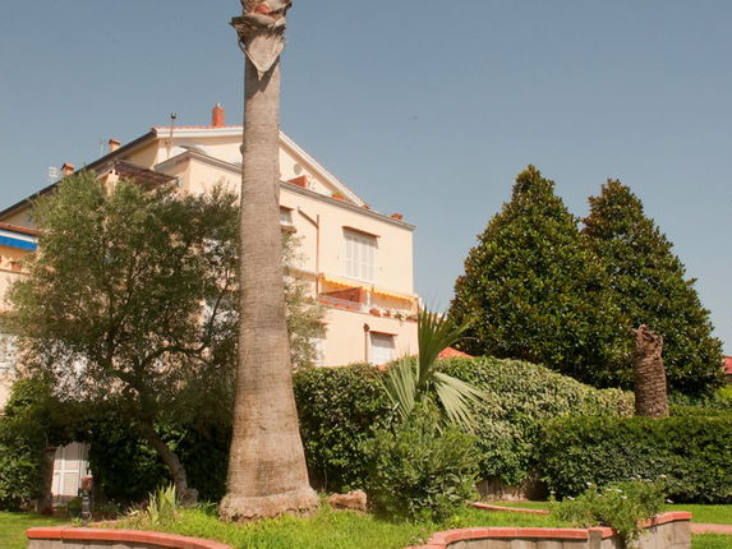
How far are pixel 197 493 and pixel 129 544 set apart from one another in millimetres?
10128

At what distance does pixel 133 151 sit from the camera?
34.4 meters

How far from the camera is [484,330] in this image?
27.7m

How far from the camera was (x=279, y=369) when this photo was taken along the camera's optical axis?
33.5 ft

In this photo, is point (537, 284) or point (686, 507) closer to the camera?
point (686, 507)

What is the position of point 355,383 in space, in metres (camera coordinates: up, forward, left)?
(-2.39, 16.78, 0.23)

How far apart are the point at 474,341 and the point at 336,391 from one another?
12.0m

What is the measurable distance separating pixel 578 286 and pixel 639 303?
3.28 m

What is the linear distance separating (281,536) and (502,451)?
34.1ft

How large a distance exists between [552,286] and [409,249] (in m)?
13.4

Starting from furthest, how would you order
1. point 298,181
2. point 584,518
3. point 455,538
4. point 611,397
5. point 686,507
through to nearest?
point 298,181 > point 611,397 > point 686,507 > point 584,518 > point 455,538

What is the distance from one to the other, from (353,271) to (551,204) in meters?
11.0

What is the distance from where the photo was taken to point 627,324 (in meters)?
28.0

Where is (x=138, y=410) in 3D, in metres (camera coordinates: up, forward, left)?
(-2.89, 16.13, 4.83)

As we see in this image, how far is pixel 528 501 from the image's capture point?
59.5 ft

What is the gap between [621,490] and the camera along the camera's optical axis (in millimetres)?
10535

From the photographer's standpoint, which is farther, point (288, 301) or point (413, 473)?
point (288, 301)

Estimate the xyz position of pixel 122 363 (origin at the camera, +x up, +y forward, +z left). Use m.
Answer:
(-1.86, 15.89, 5.10)

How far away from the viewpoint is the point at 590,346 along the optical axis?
27.2 m

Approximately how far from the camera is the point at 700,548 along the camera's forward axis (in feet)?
35.6

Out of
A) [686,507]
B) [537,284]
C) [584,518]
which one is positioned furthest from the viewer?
[537,284]

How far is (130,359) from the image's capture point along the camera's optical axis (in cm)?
1581

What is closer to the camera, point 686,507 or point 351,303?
point 686,507
